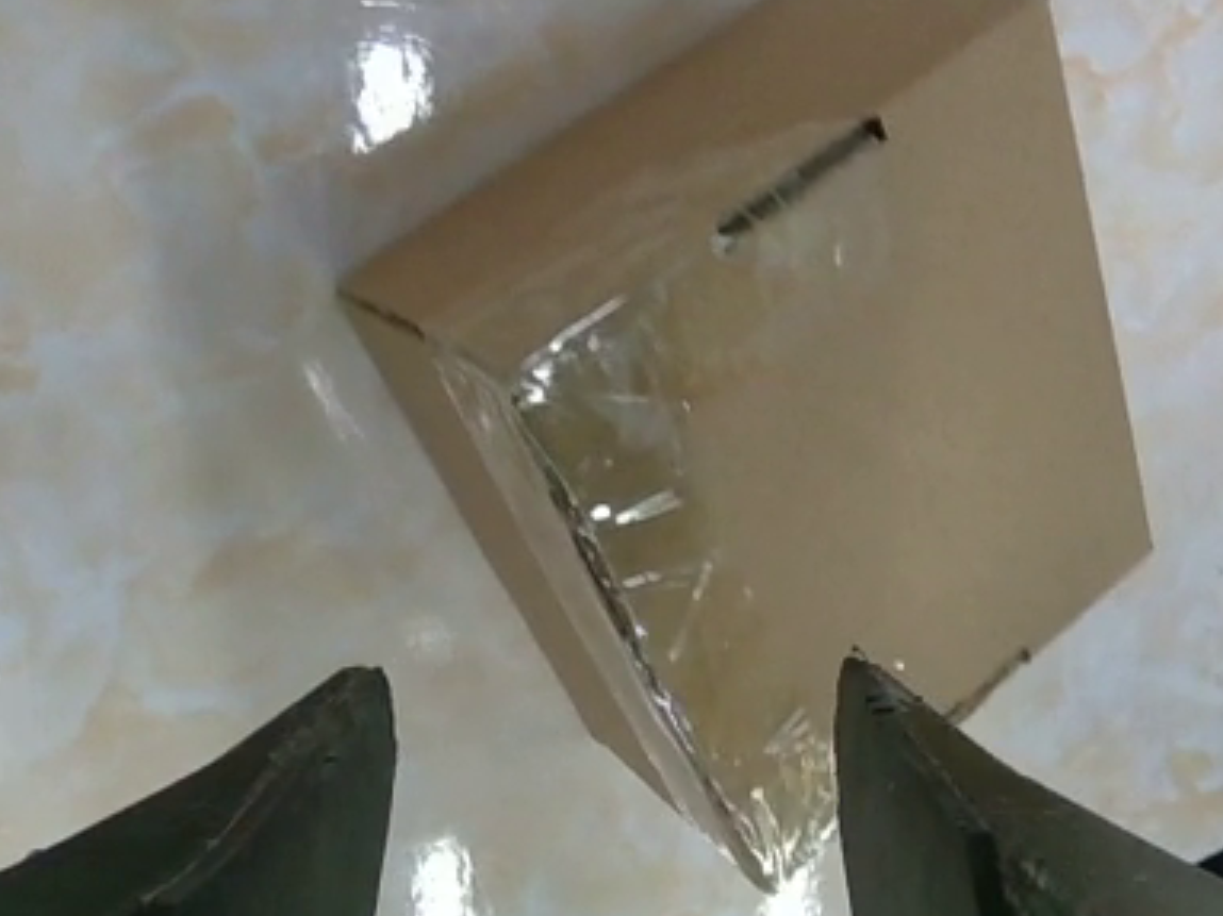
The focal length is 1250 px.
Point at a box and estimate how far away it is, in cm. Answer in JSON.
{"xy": [758, 384], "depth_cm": 17.5}
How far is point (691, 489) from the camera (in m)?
0.17
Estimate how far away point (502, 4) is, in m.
0.20
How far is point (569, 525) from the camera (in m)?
0.17
